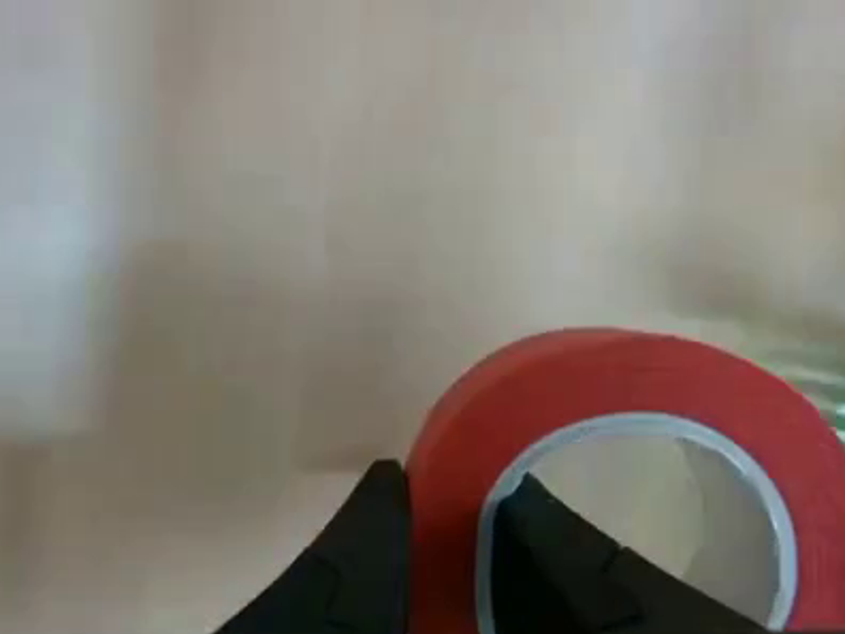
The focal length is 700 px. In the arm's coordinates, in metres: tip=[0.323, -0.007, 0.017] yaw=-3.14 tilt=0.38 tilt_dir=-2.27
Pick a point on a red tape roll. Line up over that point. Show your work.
Red tape roll: at (628, 513)
Where the gripper would land: (403, 465)
Error right in the image ≈ 0.051 m
Error up in the image ≈ -0.013 m
Image right, in the arm's axes = (cos(yaw), sin(yaw)) = (cos(-3.14), sin(-3.14)) = (-1.000, -0.002)
Image up, in the arm's axes = (-sin(yaw), cos(yaw)) = (0.002, -1.000)
Move = error right · image right + error up · image up = 0.051 · (-1.000, -0.002) + (-0.013) · (0.002, -1.000) = (-0.051, 0.013) m
Target = tip + move = (0.323, -0.007) + (-0.051, 0.013) = (0.272, 0.006) m
Length of the move = √((-0.051)² + 0.013²) = 0.053 m
Lined up to begin with (within 0.02 m)? 0.053 ≥ 0.02, so no
